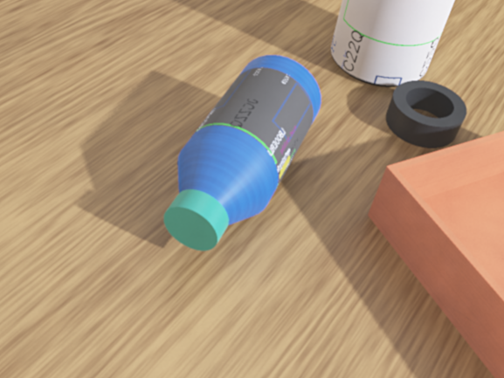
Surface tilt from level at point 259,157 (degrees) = 39
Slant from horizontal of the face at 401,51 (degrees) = 90
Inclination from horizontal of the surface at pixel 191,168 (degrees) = 49
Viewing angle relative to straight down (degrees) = 43
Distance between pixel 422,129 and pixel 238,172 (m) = 0.150
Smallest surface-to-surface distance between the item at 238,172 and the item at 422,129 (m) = 0.057
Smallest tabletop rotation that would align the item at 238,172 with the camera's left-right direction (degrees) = 67
